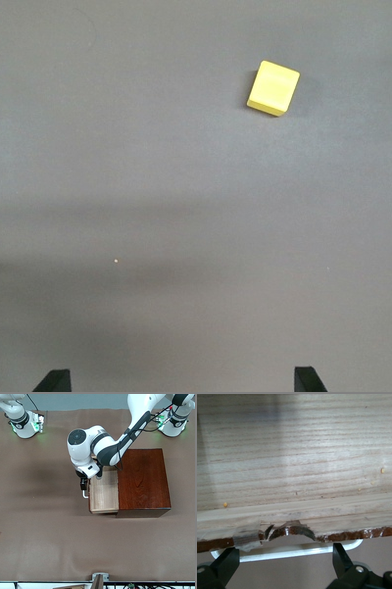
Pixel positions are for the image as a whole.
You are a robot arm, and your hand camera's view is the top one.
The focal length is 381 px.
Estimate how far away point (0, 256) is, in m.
0.559
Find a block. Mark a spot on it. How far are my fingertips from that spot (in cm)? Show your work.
Where the fingertips would meet: at (183, 374), depth ≈ 16.4 cm
Block: at (272, 86), depth ≈ 45.5 cm
Ahead = object depth - fingertip depth = 45.5 - 16.4 = 29.1 cm
Right of the fingertips ≈ 8.9 cm
Down from the fingertips ≈ -24.1 cm
Straight-line distance = sqrt(ahead^2 + right^2 + down^2) = sqrt(29.1^2 + 8.9^2 + (-24.1)^2) = 38.8 cm
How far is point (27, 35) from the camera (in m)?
0.500
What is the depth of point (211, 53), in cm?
49.6
